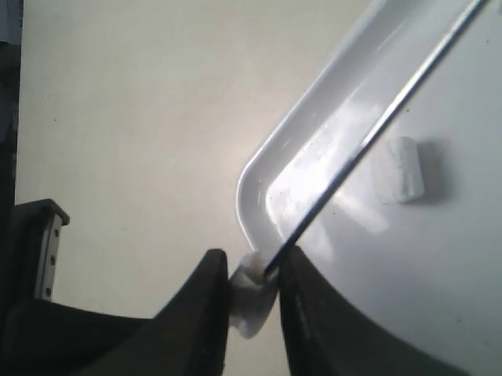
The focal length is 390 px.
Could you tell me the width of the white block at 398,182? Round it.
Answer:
2 centimeters
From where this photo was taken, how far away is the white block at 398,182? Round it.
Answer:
16 centimeters
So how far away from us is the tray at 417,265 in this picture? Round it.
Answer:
17 centimeters
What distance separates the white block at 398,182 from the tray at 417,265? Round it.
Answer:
4 centimeters
